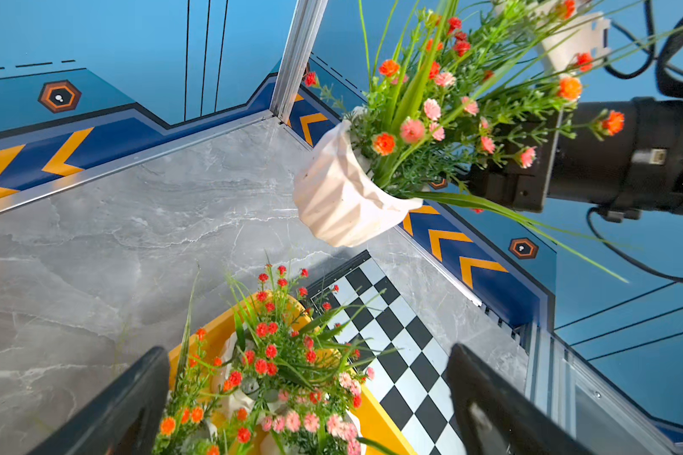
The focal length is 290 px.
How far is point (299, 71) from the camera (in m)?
0.69
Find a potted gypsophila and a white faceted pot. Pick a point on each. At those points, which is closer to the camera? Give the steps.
Potted gypsophila: pixel (453, 111), depth ≈ 15.2 cm
White faceted pot: pixel (345, 209), depth ≈ 21.0 cm
Comparison: 15.2 < 21.0
Closer: potted gypsophila
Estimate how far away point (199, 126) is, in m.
0.61
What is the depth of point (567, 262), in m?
0.52
